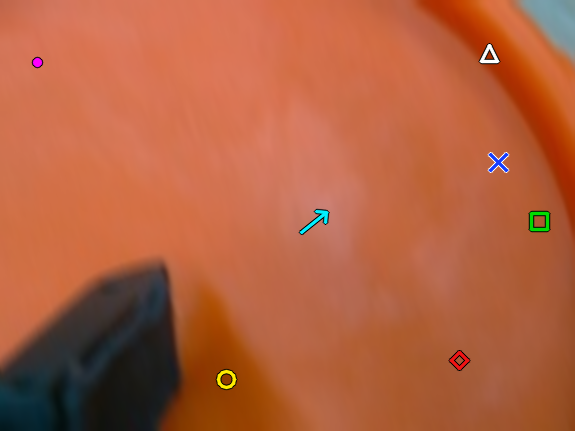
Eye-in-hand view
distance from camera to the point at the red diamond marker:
8.4 cm
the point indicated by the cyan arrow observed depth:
9.6 cm
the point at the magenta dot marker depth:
11.5 cm
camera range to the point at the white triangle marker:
9.5 cm
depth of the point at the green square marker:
8.7 cm
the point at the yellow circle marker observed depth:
9.0 cm
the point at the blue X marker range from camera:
9.2 cm
